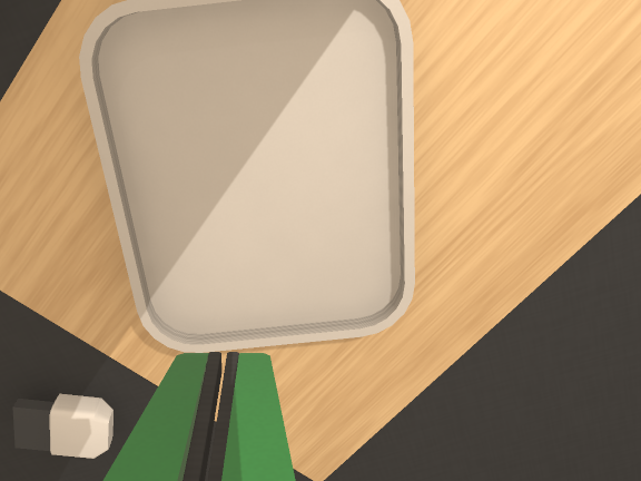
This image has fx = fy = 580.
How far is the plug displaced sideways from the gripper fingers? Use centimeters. Close to 8.6 cm left.
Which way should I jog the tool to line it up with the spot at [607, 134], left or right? Right, that's it.
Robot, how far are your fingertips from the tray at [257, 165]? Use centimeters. Around 12.7 cm, I'd say.
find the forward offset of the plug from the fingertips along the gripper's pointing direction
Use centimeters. That'd be 11.8 cm.
